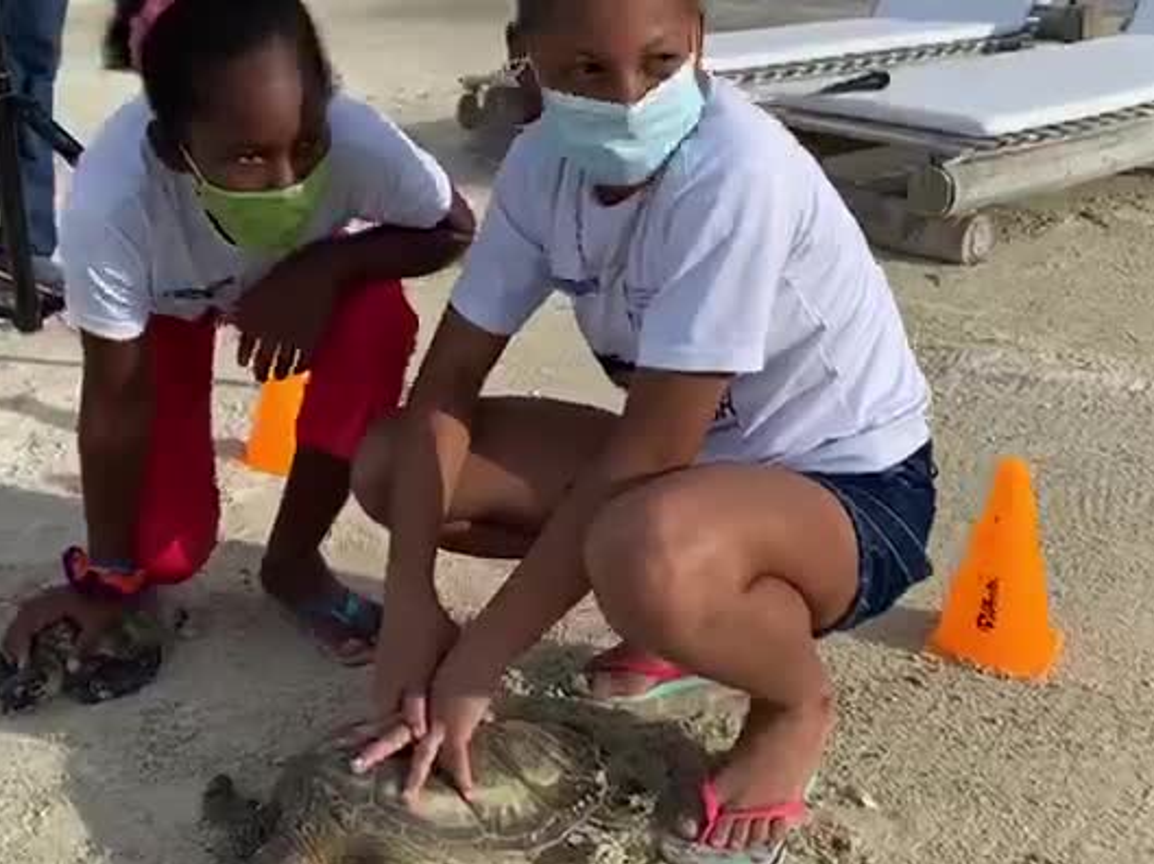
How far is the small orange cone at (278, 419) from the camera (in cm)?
337.9
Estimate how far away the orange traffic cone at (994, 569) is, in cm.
262.3
